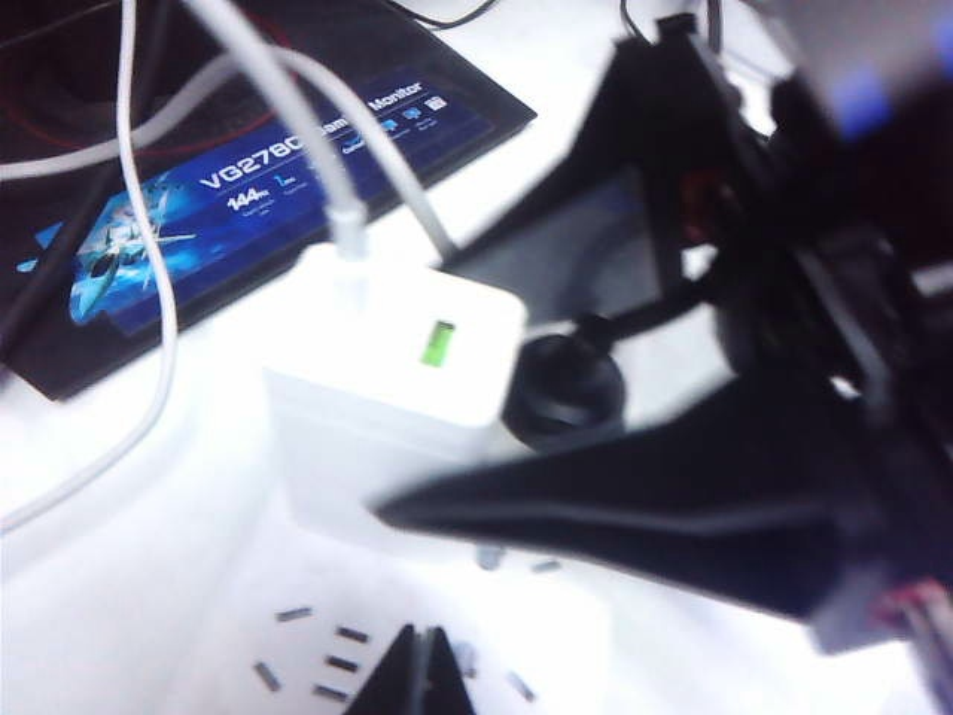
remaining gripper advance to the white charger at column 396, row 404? 1.3 inches
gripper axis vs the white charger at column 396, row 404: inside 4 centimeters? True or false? True
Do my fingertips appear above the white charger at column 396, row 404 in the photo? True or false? False
